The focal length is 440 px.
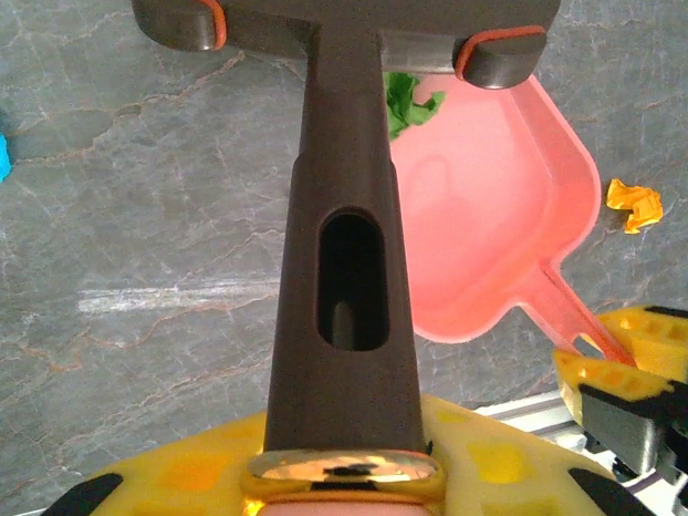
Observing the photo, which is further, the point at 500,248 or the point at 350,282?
the point at 500,248

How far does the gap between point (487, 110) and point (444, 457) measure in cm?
22.6

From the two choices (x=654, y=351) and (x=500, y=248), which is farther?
(x=500, y=248)

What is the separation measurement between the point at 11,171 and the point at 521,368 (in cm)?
35.1

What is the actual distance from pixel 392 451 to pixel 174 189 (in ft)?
0.591

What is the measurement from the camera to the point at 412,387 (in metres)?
0.069

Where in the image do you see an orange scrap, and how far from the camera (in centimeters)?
(634, 205), 31.8 centimeters

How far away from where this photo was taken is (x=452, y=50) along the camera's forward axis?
131 mm

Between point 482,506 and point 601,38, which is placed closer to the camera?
point 482,506

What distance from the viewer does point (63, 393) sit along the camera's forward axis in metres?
0.218

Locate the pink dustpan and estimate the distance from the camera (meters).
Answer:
(487, 203), 0.263 meters

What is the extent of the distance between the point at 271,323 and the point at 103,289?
89mm

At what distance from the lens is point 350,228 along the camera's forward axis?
8.4 centimetres

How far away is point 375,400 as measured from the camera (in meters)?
0.065

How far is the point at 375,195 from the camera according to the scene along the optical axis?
3.36 inches

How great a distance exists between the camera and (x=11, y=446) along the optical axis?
217mm

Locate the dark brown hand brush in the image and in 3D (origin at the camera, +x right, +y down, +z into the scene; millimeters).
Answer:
(343, 269), at (0, 2, 80)

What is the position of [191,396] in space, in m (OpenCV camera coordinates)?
(-0.087, 0.079, 0.246)

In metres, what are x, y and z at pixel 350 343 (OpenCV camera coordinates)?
(0.001, 0.014, 0.073)

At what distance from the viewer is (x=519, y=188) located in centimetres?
26.7
